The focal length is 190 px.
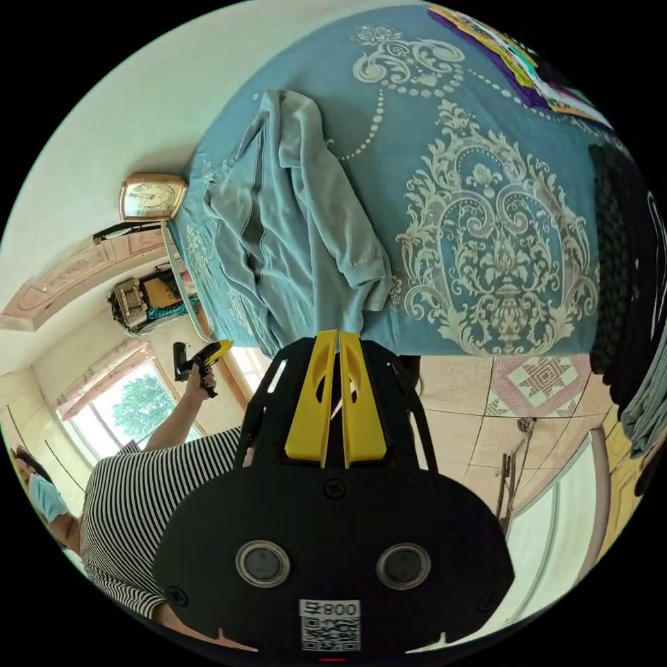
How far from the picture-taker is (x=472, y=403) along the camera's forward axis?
100.3 centimetres

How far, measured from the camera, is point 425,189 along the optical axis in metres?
0.277

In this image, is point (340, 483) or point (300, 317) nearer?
point (340, 483)

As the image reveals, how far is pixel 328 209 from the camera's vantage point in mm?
388

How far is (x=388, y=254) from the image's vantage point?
0.383 m

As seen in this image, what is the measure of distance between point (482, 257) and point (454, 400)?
1096 millimetres

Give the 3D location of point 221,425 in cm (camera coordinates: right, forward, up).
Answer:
(-217.8, 321.4, -172.2)

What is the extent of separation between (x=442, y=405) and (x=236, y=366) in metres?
2.959

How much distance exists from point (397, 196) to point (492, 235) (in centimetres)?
19.5

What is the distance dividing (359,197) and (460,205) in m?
0.209

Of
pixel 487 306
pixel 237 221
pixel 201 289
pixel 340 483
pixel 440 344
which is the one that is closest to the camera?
pixel 340 483

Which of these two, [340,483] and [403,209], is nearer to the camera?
[340,483]

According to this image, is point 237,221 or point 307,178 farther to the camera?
point 237,221

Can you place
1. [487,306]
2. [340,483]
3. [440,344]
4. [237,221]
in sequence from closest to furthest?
[340,483], [487,306], [440,344], [237,221]

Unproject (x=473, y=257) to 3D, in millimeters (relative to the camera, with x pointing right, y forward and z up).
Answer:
(259, 286, 147)

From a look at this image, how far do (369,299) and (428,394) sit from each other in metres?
1.046

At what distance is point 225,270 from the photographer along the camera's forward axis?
29.15 inches

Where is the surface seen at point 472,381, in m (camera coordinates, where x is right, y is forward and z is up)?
(0.811, 0.948, -0.254)

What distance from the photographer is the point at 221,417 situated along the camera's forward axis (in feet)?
10.624

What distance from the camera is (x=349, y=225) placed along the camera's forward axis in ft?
1.258

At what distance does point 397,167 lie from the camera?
0.280 m

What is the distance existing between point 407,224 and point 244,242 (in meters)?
0.543

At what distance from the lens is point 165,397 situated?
2.564 meters
